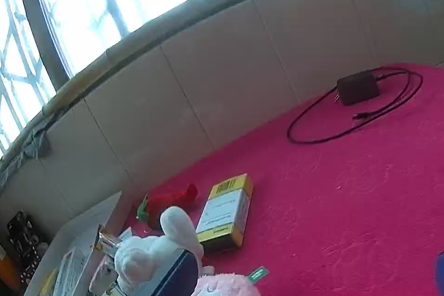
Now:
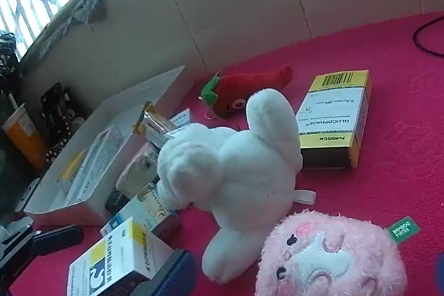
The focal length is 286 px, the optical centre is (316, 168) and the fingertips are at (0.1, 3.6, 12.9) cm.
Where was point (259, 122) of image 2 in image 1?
[169, 229]
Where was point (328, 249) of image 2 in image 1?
[209, 291]
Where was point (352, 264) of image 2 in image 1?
[221, 295]
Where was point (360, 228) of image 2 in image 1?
[227, 276]
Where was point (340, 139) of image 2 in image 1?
[225, 229]
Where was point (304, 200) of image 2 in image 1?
[207, 272]
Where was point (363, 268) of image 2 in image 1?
out of view
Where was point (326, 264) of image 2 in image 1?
out of view
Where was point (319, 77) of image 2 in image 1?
[214, 187]
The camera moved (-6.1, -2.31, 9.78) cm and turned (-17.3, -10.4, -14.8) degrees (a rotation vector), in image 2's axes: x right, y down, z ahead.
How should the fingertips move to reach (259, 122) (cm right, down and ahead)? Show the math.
In image 1: (169, 229)
Lens distortion: too large to triangulate
Depth ≈ 16.9 cm
Right of the camera = (x - centre x) * depth / focal length = (259 - 316) * 16.9 / 286 = -3.4 cm
Down from the camera = (y - centre y) * depth / focal length = (122 - 168) * 16.9 / 286 = -2.7 cm
From the fingertips = (right, down, depth) - fingertips = (-3.4, -2.7, 16.9) - (0.1, 3.6, 12.9) = (-3.5, -6.3, 4.0) cm
Is that point where the fingertips would close? no
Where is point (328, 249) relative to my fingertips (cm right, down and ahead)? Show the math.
In image 1: (209, 291)
Lens distortion: too large to triangulate
Depth ≈ 12.0 cm
Right of the camera = (x - centre x) * depth / focal length = (328 - 316) * 12.0 / 286 = 0.5 cm
Down from the camera = (y - centre y) * depth / focal length = (249 - 168) * 12.0 / 286 = 3.4 cm
From the fingertips = (right, down, depth) - fingertips = (0.5, 3.4, 12.0) - (0.1, 3.6, 12.9) = (0.4, -0.2, -0.9) cm
Is that point where the fingertips would close? yes
